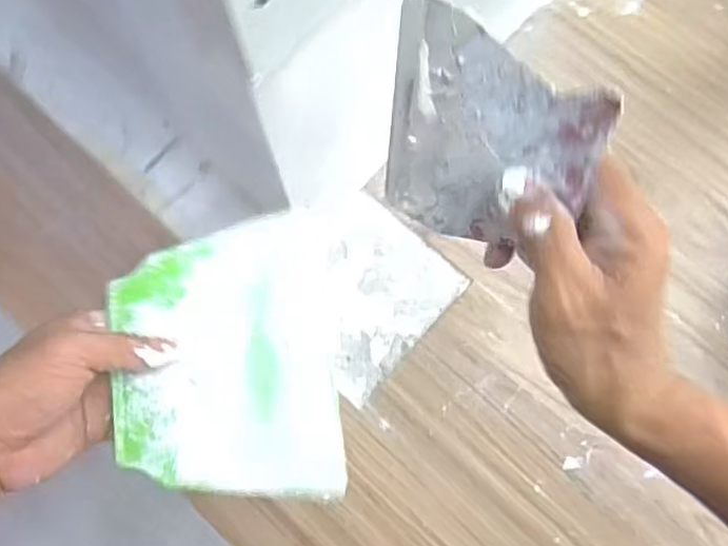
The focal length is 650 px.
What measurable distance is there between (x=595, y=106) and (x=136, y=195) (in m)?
0.470

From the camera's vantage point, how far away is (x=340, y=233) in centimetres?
60.0

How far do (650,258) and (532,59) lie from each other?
1.369 feet

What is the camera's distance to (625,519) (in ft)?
1.764

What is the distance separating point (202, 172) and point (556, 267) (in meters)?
0.427

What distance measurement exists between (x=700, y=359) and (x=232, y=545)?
42.7 centimetres

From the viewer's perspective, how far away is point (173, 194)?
24.32 inches

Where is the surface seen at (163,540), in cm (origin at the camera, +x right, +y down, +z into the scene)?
(-16.5, 21.9, 54.0)

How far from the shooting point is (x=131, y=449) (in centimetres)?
37.9

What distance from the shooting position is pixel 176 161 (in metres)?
0.626

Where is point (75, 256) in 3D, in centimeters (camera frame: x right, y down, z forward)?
(-26.6, -1.5, 60.1)

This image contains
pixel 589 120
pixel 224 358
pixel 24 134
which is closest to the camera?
pixel 589 120

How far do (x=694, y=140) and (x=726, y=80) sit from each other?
2.89 inches

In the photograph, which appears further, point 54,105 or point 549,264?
point 54,105

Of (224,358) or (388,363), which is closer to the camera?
(224,358)

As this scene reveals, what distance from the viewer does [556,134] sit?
27.9 centimetres

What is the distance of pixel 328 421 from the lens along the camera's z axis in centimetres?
39.5

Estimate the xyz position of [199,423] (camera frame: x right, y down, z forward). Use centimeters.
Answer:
(-9.7, 8.9, 38.8)

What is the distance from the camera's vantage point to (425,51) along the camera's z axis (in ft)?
0.978

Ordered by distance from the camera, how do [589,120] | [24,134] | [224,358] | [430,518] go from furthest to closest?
[24,134] > [430,518] > [224,358] > [589,120]

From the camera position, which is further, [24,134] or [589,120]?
[24,134]

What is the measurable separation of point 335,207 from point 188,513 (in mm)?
290

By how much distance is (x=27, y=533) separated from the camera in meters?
0.548
